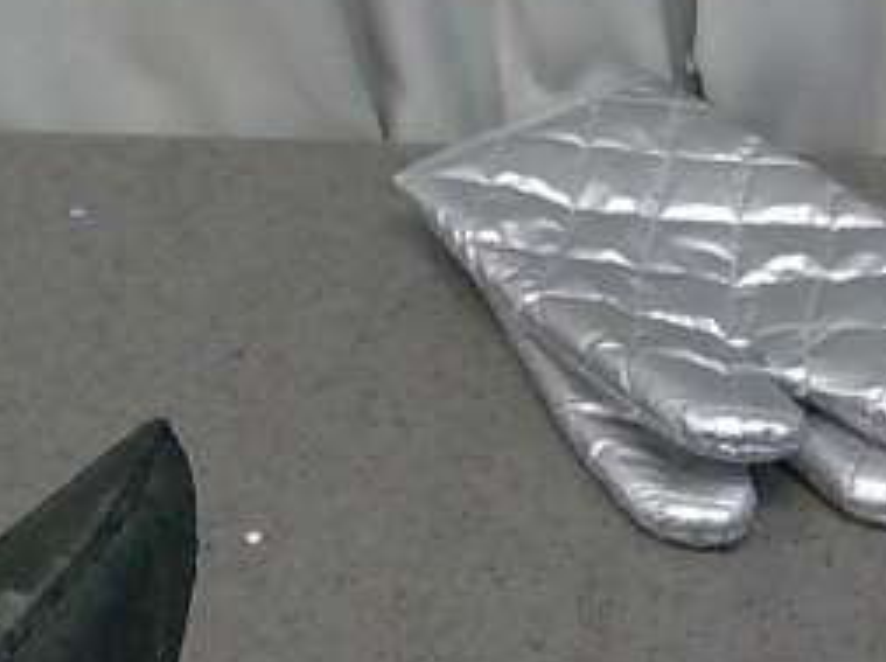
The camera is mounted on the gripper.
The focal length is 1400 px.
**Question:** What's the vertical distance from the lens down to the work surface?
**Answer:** around 348mm

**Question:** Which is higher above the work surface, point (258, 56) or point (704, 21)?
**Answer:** point (704, 21)

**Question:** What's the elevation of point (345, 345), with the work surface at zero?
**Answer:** around 0mm

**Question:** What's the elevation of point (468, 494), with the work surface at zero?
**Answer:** around 0mm

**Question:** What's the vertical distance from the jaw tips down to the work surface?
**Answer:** around 278mm

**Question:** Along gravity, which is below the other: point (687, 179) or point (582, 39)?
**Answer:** point (687, 179)

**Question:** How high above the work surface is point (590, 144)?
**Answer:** around 39mm

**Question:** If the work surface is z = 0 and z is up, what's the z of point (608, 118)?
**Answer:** around 39mm

